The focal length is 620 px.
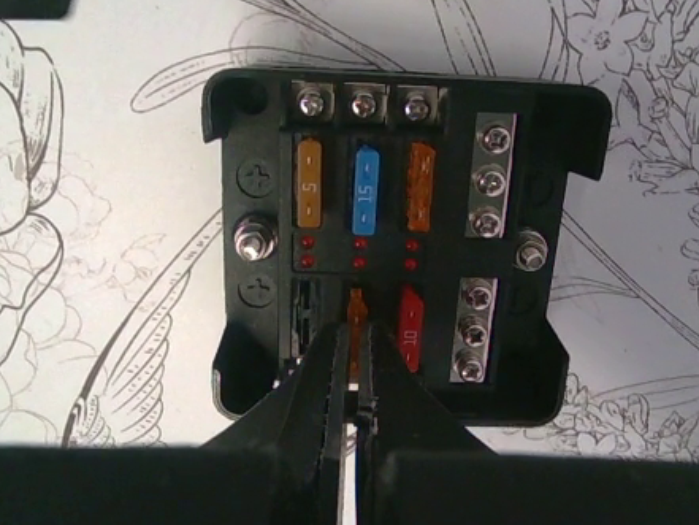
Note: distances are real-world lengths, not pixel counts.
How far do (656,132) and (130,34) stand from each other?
5.55 inches

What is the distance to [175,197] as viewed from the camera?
171 mm

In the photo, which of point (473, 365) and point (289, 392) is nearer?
point (289, 392)

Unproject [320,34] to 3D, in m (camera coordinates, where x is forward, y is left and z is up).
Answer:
(0.158, 0.007, 0.058)

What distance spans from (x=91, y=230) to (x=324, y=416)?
11.4 cm

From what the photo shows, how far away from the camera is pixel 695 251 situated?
0.179m

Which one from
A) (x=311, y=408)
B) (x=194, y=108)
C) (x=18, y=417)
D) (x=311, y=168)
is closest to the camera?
(x=311, y=408)

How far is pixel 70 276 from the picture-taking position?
0.179 m

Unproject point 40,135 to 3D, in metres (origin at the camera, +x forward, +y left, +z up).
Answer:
(0.165, 0.082, 0.034)

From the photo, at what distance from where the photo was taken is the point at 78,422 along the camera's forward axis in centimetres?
19.5

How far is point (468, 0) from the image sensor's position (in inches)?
6.12

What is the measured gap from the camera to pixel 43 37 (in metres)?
0.157

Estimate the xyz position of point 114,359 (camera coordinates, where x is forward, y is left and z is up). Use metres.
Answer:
(0.188, 0.070, -0.029)

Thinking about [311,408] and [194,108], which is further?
[194,108]

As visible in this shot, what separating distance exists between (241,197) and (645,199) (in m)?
0.112

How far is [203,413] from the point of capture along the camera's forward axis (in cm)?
19.4

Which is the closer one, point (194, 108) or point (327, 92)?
point (327, 92)

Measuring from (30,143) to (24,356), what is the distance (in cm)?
6.4

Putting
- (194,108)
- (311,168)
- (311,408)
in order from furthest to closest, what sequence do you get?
(194,108), (311,168), (311,408)

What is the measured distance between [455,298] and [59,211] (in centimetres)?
11.0

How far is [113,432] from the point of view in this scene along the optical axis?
0.196 metres

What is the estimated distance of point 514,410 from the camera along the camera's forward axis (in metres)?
0.160

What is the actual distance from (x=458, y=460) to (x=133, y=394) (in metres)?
0.176
